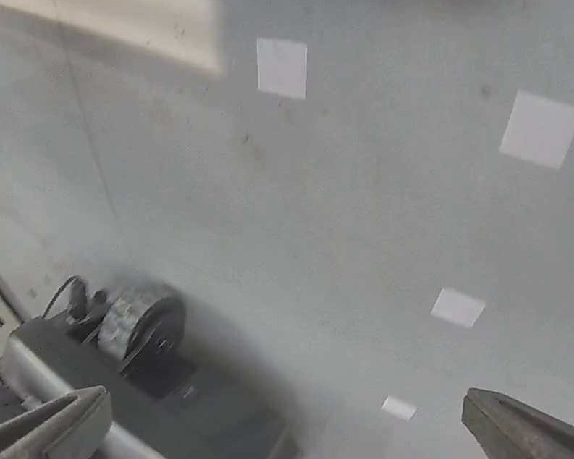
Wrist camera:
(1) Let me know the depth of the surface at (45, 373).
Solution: That's 42.2 cm.
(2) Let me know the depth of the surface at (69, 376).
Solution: That's 42.3 cm.
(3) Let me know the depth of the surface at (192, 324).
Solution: That's 60.2 cm.
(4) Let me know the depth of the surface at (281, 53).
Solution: That's 24.7 cm.
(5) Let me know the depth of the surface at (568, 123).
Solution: That's 18.3 cm.
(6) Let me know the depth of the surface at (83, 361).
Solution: That's 44.6 cm.
